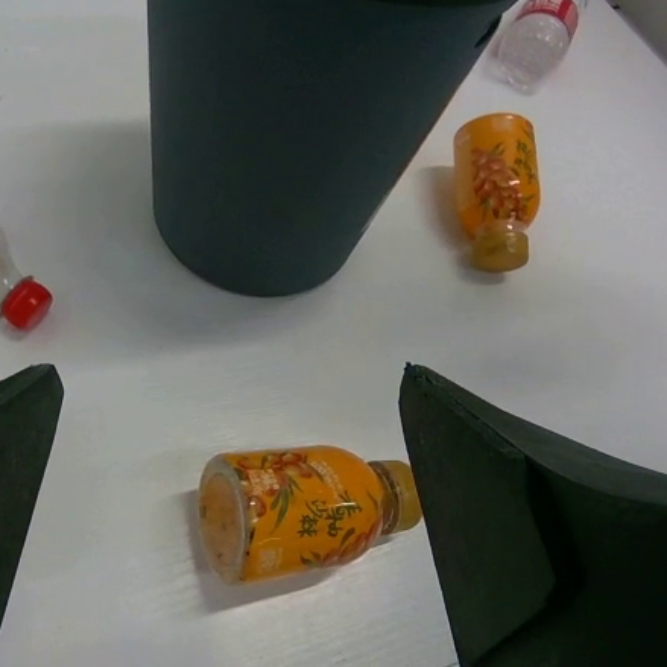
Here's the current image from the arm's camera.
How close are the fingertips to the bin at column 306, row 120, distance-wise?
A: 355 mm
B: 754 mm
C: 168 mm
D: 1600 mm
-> C
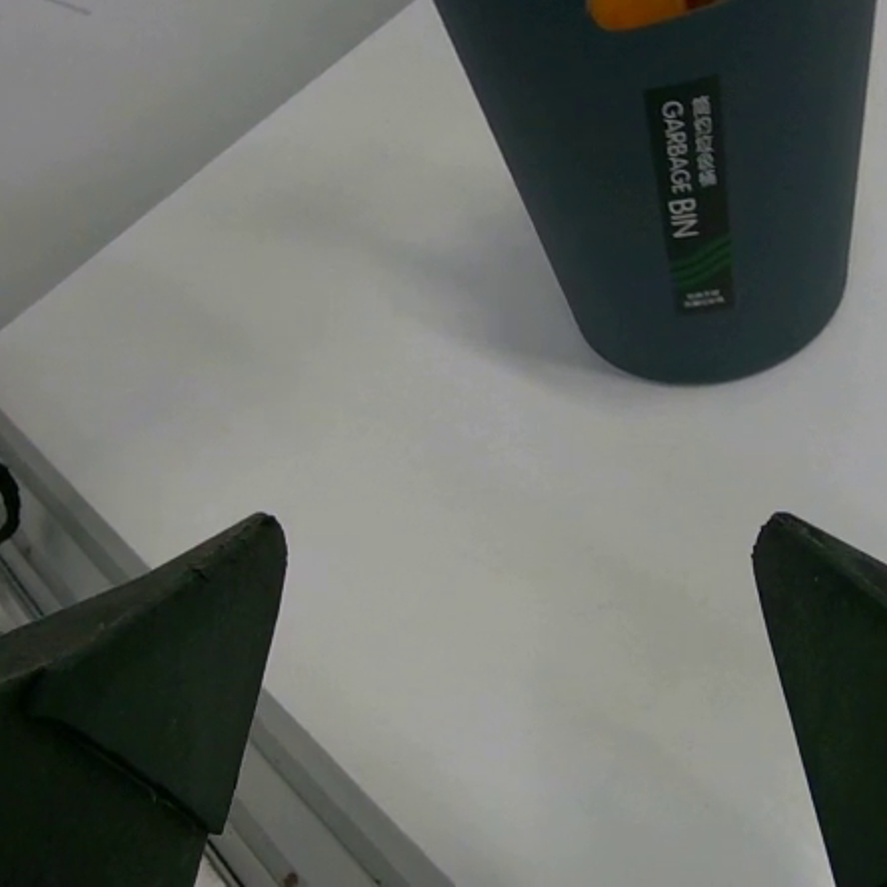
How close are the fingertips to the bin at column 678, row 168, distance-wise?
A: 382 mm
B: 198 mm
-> B
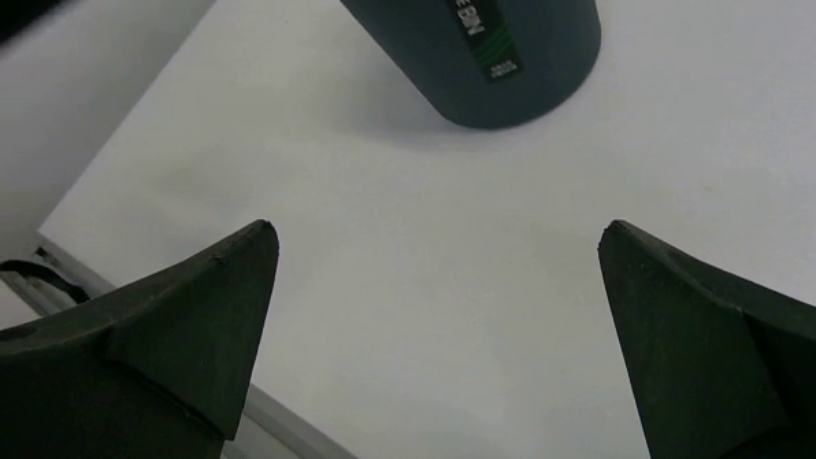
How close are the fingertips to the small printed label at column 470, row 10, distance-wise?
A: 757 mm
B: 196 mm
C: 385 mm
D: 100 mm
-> B
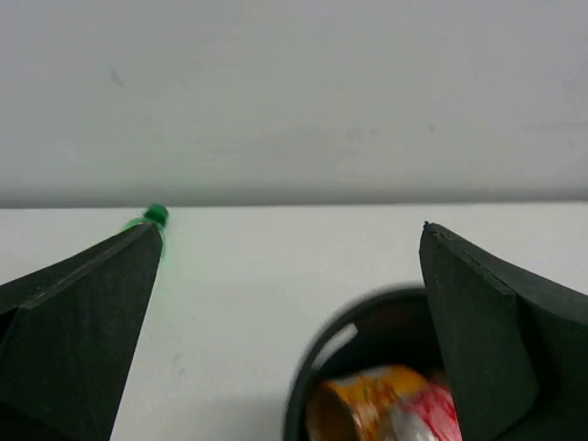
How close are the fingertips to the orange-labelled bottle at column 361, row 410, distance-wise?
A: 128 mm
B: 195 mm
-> B
